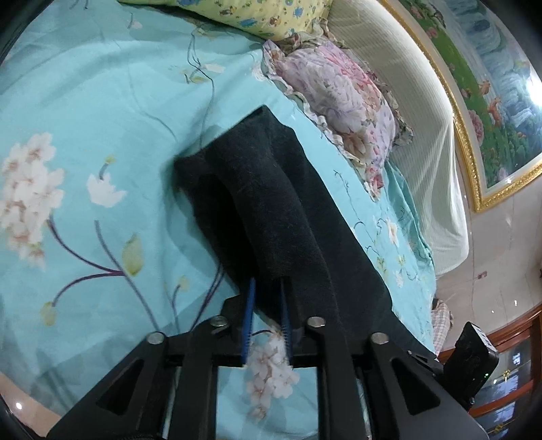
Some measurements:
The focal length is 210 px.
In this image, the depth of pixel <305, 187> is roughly 178 millimetres.
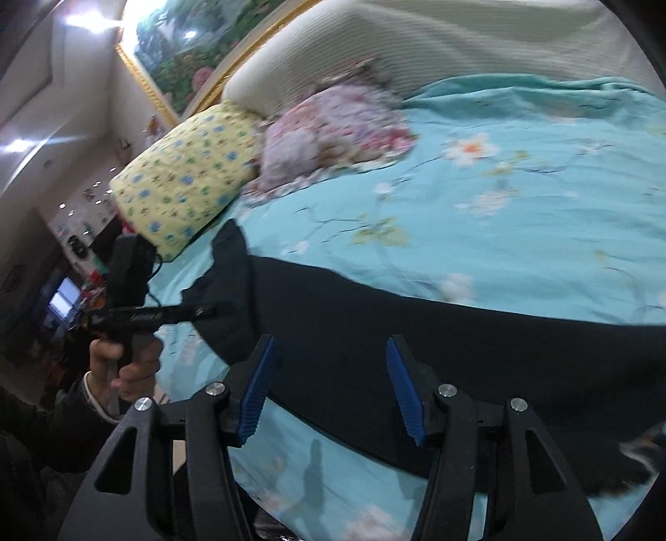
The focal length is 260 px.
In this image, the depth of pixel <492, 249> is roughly 213 millimetres.
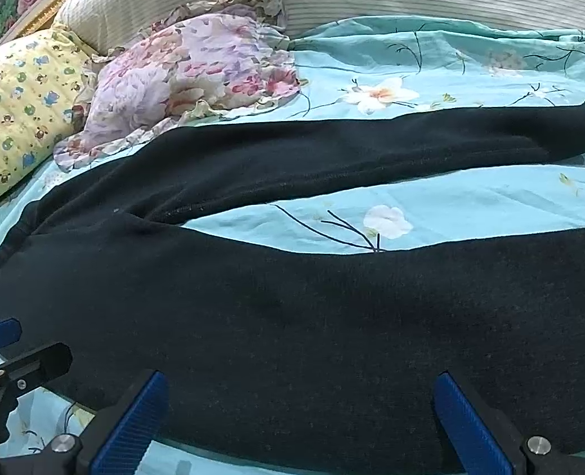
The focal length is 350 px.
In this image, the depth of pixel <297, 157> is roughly 319 millimetres.
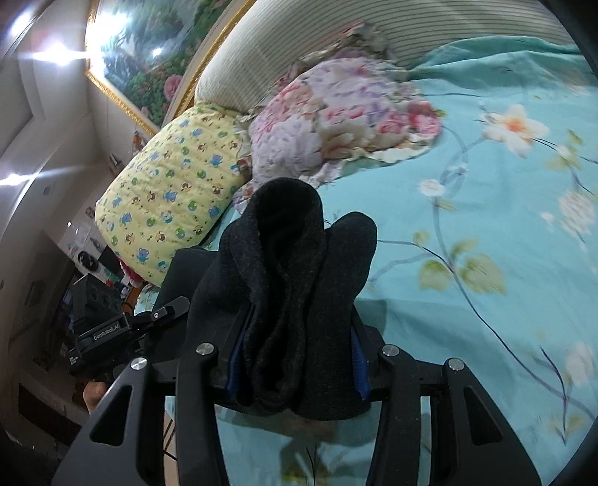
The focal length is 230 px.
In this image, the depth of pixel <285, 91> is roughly 407 millimetres.
